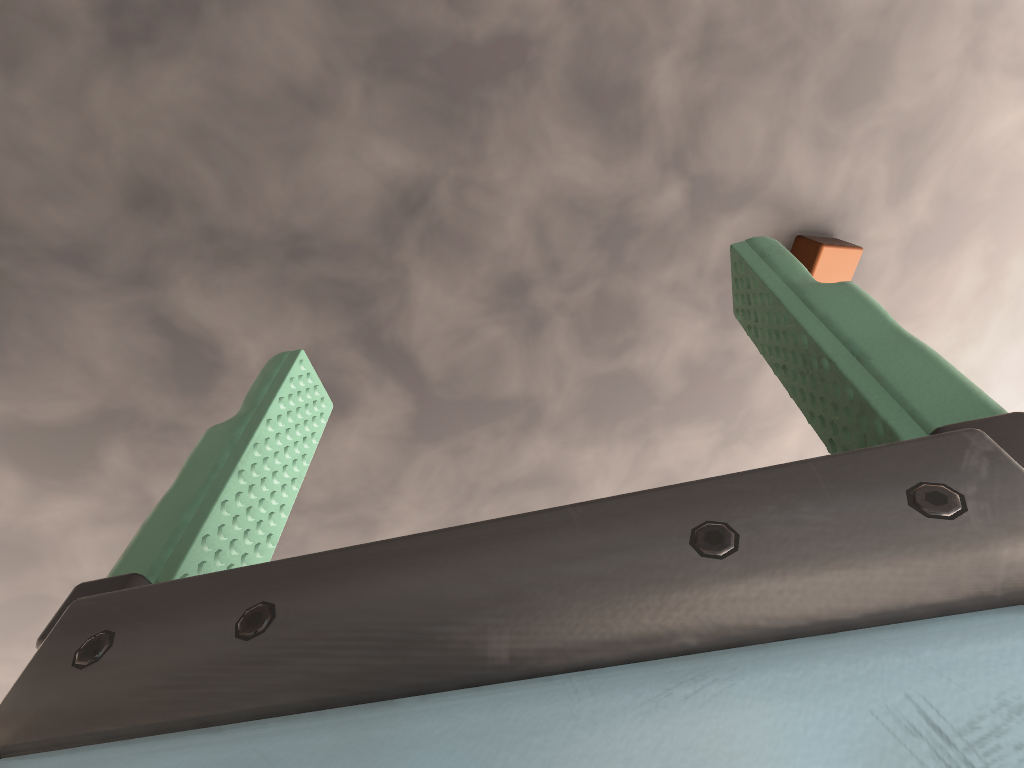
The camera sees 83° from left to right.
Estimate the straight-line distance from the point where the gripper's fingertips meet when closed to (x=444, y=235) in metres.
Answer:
0.137

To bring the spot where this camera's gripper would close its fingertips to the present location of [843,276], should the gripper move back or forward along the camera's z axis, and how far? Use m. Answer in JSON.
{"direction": "forward", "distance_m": 0.171}

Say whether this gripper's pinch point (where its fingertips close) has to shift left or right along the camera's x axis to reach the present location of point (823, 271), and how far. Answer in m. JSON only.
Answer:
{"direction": "right", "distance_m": 0.169}

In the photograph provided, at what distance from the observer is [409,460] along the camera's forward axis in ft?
1.071

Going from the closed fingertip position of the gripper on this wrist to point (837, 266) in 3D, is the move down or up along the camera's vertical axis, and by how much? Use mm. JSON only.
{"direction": "up", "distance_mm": 51}

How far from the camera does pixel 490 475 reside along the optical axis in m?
0.348

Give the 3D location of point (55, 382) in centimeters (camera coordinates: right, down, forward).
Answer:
(-20.0, -0.1, 25.5)

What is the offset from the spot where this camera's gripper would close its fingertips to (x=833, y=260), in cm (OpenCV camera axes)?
(17.4, -5.3, 16.4)

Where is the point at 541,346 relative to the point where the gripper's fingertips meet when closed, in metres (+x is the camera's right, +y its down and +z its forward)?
(0.015, -0.007, 0.163)

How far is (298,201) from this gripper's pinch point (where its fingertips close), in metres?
0.148

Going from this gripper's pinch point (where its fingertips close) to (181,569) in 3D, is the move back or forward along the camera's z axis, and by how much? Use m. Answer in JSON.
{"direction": "back", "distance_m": 0.056}

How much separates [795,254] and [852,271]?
0.032 meters

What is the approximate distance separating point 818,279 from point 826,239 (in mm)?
25

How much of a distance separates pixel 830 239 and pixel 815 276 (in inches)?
1.09

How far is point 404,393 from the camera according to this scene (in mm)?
306

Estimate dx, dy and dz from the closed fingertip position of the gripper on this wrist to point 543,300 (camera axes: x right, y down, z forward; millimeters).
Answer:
(16, -30, 151)

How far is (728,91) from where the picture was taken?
278 mm

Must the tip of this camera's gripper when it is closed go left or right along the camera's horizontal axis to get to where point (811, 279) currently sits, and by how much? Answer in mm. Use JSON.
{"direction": "right", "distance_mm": 60}

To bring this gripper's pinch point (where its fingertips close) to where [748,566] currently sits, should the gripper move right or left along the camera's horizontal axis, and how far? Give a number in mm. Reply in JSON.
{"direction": "right", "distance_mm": 21}

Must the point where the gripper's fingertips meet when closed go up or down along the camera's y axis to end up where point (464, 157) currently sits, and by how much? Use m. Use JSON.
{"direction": "up", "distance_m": 0.087}
